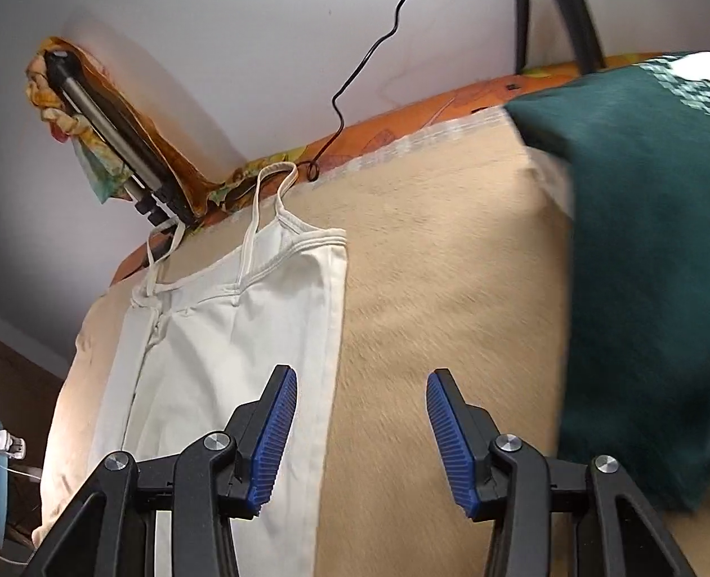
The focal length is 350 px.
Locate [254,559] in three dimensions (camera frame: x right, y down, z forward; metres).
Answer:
(-0.052, 0.142, 0.136)

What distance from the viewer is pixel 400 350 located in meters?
0.17

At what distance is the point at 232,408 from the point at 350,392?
0.08 metres

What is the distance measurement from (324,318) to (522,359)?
113 millimetres

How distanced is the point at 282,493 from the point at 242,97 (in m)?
0.39

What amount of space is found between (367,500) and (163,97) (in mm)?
451

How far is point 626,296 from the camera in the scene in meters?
0.09

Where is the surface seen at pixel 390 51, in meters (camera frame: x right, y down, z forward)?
(0.037, -0.243, 0.296)

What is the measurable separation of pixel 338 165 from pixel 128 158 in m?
0.27

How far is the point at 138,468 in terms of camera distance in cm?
6.7

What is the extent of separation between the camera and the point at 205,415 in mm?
205

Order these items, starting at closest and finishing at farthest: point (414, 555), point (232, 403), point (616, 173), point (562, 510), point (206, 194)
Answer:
point (562, 510), point (616, 173), point (414, 555), point (232, 403), point (206, 194)

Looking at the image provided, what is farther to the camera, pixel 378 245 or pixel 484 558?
pixel 378 245

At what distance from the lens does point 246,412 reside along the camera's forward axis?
93 mm

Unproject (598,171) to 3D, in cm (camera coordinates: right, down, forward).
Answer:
(8.6, -4.1, 9.5)

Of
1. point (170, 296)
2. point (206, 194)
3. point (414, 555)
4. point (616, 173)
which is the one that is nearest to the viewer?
point (616, 173)

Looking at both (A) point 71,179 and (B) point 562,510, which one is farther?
(A) point 71,179

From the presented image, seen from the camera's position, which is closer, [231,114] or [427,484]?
[427,484]

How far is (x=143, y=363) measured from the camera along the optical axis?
27.9cm

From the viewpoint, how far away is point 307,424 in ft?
0.56

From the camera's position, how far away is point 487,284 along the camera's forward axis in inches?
6.47

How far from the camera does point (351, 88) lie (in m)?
0.33

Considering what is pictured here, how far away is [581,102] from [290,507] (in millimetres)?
233
